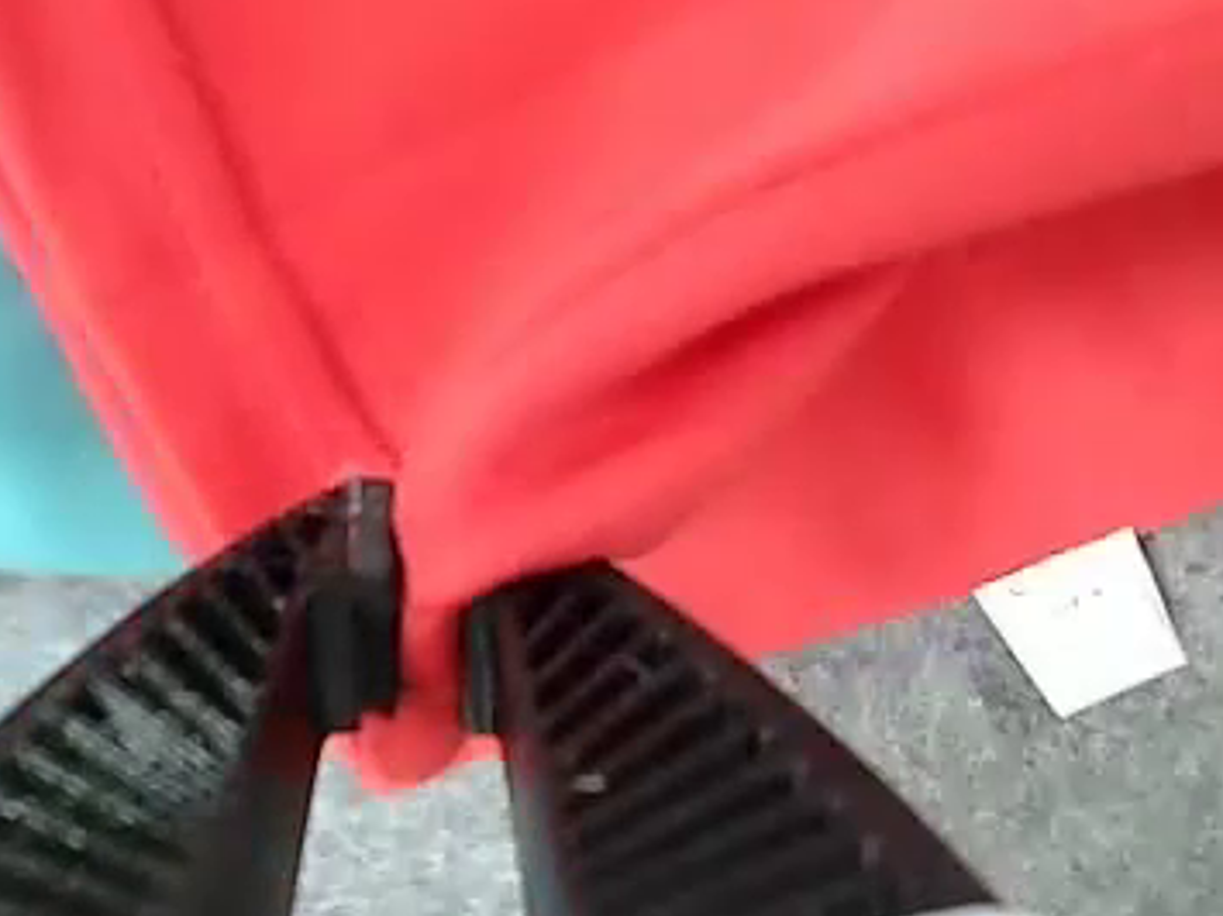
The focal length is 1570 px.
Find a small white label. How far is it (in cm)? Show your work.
Position in the image: (1080, 621)
Edges: (1015, 658), (1166, 590)
Size in pixels = √((1166 - 1015)² + (658 - 590)²) = 166 px
True size ≈ 1.7 cm
Distance = focal length · true size / size in pixels = 1570 · 1.7 / 166 = 16.1 cm
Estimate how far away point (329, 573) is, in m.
0.112
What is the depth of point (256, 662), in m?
0.103
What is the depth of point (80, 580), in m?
0.173
